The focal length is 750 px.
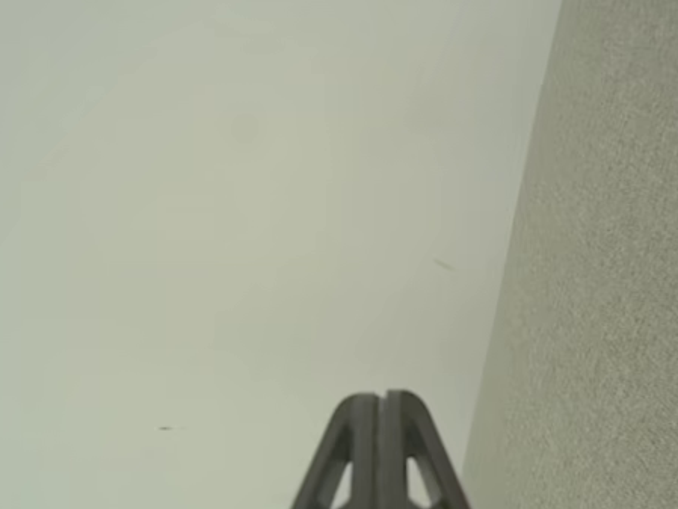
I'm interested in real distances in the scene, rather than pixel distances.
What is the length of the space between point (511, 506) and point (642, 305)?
0.15m

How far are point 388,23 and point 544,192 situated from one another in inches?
10.23

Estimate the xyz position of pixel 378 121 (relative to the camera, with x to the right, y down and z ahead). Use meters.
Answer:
(0.032, -0.103, 0.616)

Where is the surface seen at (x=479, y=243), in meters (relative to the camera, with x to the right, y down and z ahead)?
(0.120, -0.009, 0.641)

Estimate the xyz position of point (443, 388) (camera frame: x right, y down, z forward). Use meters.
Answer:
(0.095, 0.123, 0.673)

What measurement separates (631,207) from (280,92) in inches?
15.09

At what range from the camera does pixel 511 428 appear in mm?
371

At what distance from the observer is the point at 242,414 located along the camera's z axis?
25.91 inches

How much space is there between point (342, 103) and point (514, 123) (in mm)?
138

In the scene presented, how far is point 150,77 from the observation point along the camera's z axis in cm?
60.6

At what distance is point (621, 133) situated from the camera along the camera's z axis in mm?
296

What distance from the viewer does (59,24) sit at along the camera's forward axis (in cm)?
59.5

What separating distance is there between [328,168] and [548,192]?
0.904ft

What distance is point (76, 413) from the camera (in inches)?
24.62

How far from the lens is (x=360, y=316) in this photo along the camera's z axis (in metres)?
0.66

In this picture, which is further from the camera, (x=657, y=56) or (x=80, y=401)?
(x=80, y=401)

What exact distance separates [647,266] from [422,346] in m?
0.42

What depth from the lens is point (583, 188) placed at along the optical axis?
326 millimetres

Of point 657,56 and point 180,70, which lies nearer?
point 657,56

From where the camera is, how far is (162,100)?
610mm
